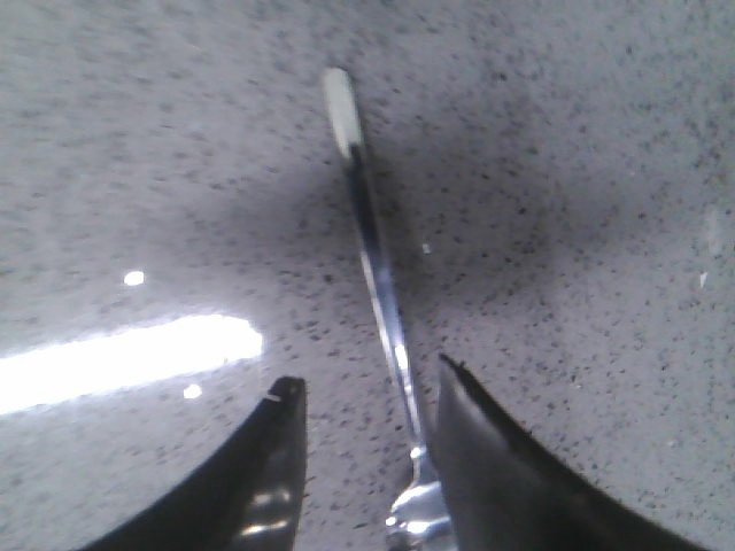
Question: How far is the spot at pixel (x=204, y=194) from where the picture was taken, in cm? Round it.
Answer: It's 18 centimeters away.

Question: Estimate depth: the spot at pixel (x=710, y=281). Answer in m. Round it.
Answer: Close to 0.21 meters.

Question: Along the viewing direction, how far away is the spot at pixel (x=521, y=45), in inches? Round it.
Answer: 7 inches from the camera.

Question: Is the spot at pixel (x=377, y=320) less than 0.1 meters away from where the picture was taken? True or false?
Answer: false

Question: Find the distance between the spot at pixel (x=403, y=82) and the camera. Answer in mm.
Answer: 187 millimeters, roughly.

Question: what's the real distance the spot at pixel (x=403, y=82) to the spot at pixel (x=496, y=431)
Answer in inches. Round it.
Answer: The distance is about 5 inches.

